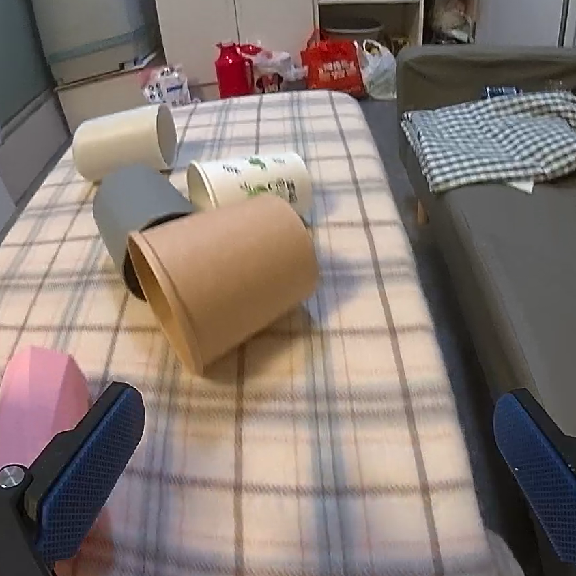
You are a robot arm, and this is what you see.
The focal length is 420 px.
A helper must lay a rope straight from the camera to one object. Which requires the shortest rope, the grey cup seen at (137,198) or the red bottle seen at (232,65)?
the grey cup
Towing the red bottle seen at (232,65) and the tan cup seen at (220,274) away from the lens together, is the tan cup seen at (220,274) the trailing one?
yes
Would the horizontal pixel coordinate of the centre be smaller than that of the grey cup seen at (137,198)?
no
